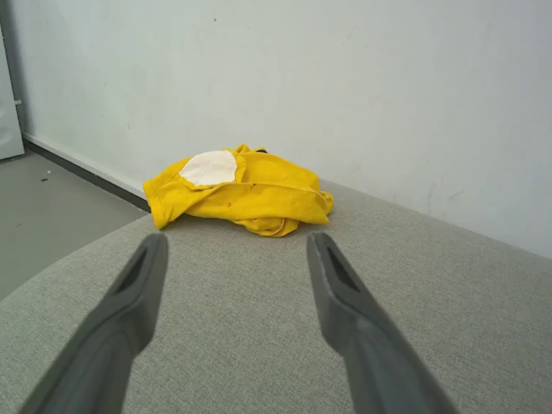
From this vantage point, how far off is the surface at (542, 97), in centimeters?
51.2
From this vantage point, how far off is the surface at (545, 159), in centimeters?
54.0
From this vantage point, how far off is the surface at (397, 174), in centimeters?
66.6
